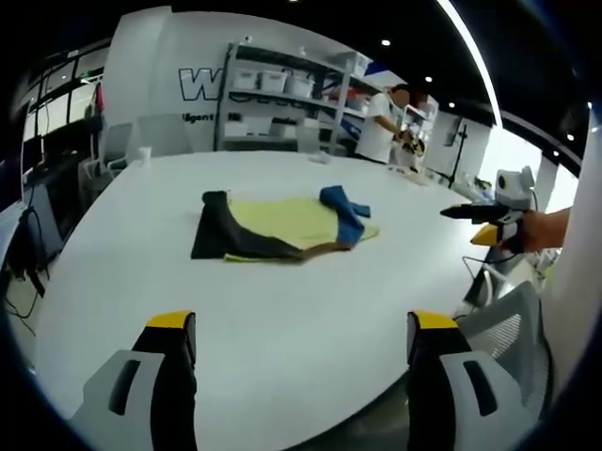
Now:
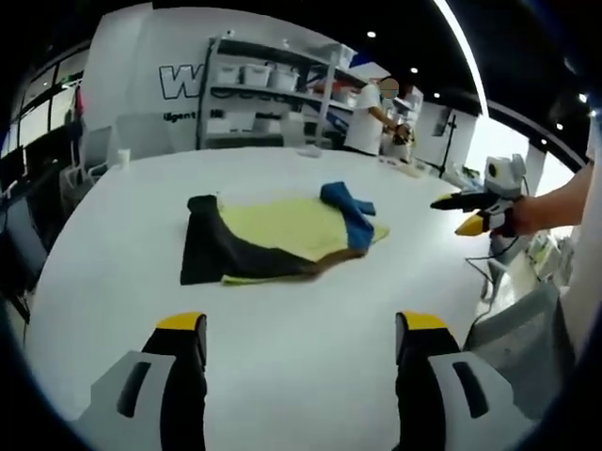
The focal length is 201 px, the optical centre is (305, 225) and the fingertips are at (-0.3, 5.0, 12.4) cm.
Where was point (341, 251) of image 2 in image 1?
[329, 244]
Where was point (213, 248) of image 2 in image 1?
[221, 234]
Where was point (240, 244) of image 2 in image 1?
[243, 232]
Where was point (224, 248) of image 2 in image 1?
[229, 234]
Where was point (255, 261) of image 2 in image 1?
[254, 246]
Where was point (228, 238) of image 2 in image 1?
[233, 226]
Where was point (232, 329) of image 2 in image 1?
[228, 294]
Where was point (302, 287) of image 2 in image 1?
[291, 269]
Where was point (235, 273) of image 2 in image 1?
[235, 253]
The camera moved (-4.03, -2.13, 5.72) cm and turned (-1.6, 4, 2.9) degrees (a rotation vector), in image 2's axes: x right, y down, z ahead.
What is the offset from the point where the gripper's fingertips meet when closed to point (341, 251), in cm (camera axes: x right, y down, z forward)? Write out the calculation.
In image 1: (329, 244)
Lens distortion: small
Corrected for the turn = (329, 244) rotated by (1.6, -4, -2.9) degrees = (316, 237)
Parallax in x = 316 − 341 = -25 px
Pixels from centre = 316 − 305 = 11 px
Depth = (focal length × move right − pixels from centre × move ahead) / parallax = (201 × (-4.03) − 11 × 5.72) / (-25) = (-810.03 − 62.92) / (-25) = -872.95 / (-25) = 34.9 cm
Right of the camera ≈ 6.5 cm
Down from the camera ≈ 4.5 cm
From the fingertips = (right, down, depth) − fingertips = (6.5, 4.5, 34.9) − (-0.3, 5.0, 12.4) = (6.8, -0.5, 22.5) cm
If I closed now, would that point be between the fingertips? no
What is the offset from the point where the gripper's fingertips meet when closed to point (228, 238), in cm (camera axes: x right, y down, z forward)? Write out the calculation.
In image 1: (233, 226)
Lens distortion: small
Corrected for the turn = (233, 226) rotated by (1.6, -4, -2.9) degrees = (217, 224)
Parallax in y = 224 − 238 = -14 px
Pixels from centre = 224 − 225 = -1 px
Depth = (focal length × move down − pixels from centre × move ahead) / parallax = (201 × (-2.13) − (-1) × 5.72) / (-14) = (-428.13 − (-5.72)) / (-14) = -422.41 / (-14) = 30.2 cm
Right of the camera ≈ -12.2 cm
Down from the camera ≈ 2.0 cm
From the fingertips = (right, down, depth) − fingertips = (-12.2, 2.0, 30.2) − (-0.3, 5.0, 12.4) = (-11.9, -3.0, 17.8) cm
If I closed now, would that point be between the fingertips? no
